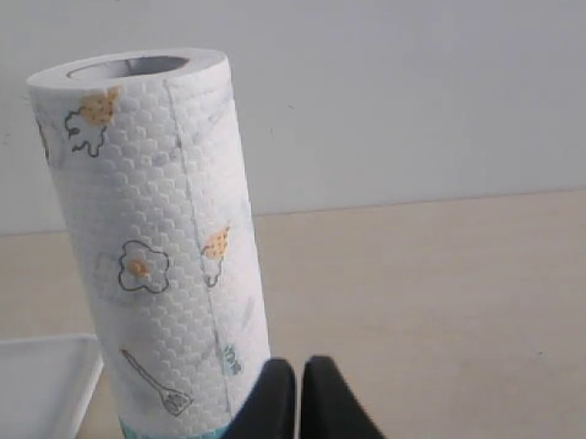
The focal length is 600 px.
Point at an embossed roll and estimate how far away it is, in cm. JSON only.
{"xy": [140, 131], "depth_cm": 22.2}
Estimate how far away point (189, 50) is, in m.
0.278
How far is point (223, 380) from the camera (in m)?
0.278
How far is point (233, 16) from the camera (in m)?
0.605
